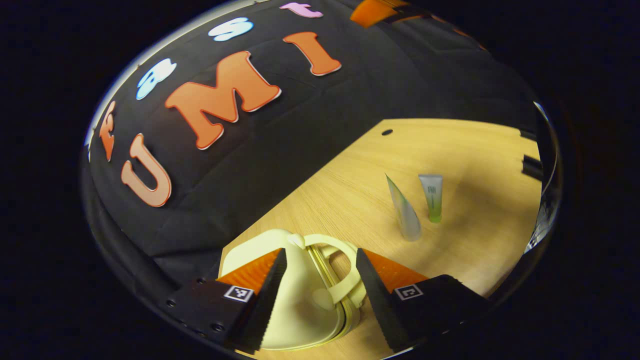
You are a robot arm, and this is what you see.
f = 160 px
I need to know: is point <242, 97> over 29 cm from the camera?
Yes
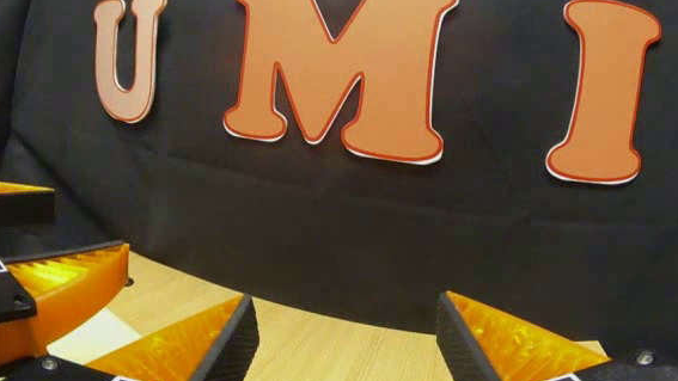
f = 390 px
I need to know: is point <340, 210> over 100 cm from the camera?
No
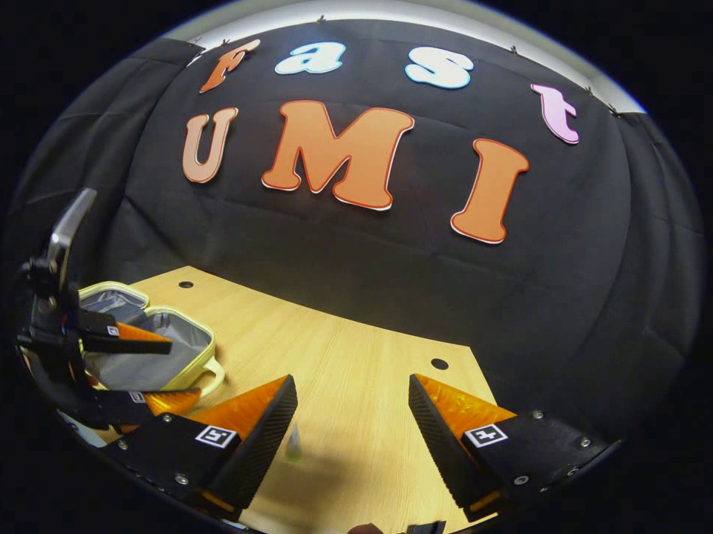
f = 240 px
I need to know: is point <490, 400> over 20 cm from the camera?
Yes
